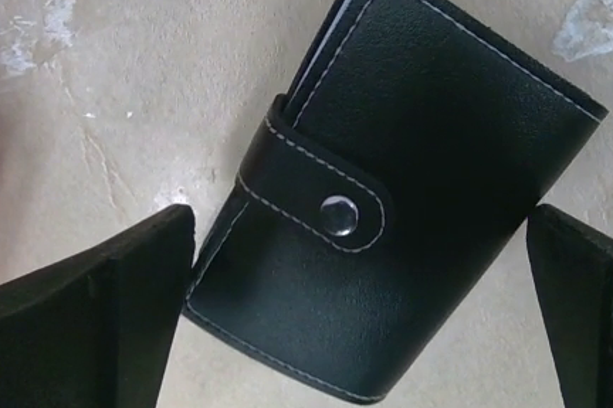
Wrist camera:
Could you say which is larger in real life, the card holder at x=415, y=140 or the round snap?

The card holder

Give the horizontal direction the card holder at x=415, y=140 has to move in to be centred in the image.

Left

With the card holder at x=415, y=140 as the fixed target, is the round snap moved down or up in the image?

Up

